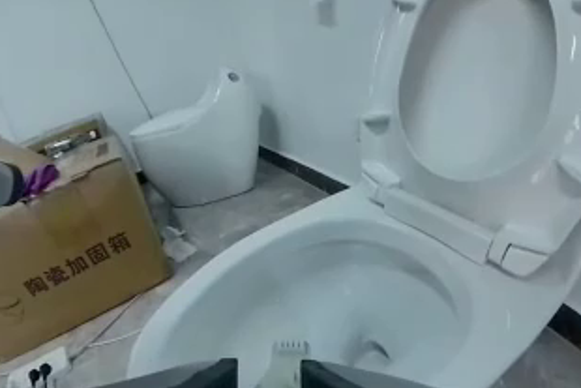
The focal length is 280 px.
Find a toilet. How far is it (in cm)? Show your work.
Pixel: (197, 154)
Edge pixels: (154, 184), (259, 112)
Apparent size = sqrt((259 - 154)^2 + (184 - 112)^2) = 127 px
Physical size ≈ 64.1 cm
Distance = focal length * physical size / apparent size = 280 * 64.1 / 127 = 141.3 cm
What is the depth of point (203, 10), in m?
1.53
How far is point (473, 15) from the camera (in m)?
0.29
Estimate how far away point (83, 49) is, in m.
1.35
